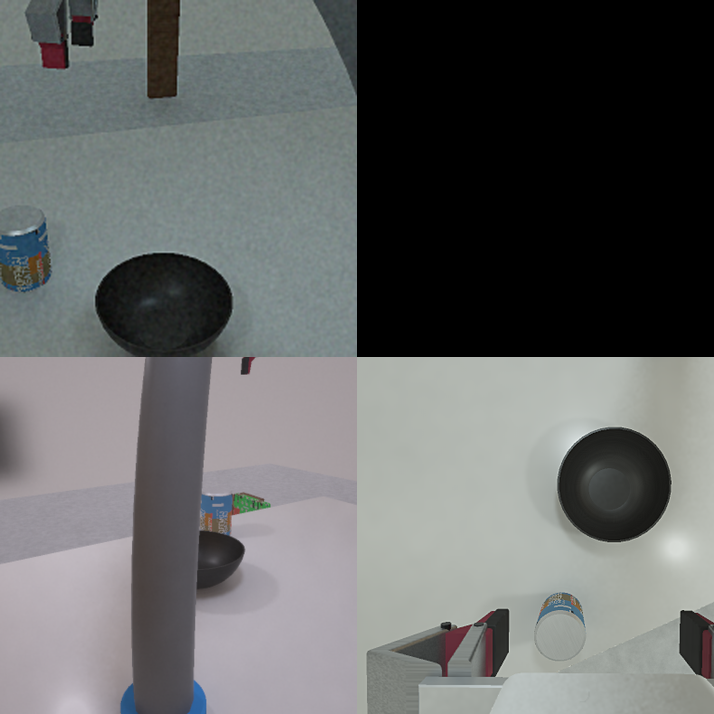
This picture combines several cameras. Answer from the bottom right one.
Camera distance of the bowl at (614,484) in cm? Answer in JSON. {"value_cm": 49.3}
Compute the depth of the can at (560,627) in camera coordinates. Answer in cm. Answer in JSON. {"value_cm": 41.0}
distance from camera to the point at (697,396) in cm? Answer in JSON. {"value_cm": 47.2}
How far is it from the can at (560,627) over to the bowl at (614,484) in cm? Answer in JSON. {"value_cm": 25.3}
